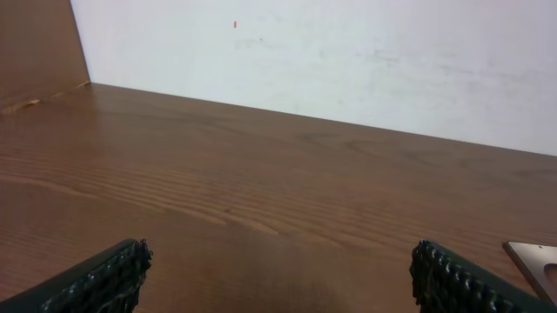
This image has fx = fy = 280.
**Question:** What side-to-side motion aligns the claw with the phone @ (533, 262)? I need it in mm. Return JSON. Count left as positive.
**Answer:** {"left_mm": -286}

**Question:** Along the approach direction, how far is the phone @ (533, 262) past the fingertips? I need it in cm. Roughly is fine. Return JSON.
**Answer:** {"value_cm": 16}

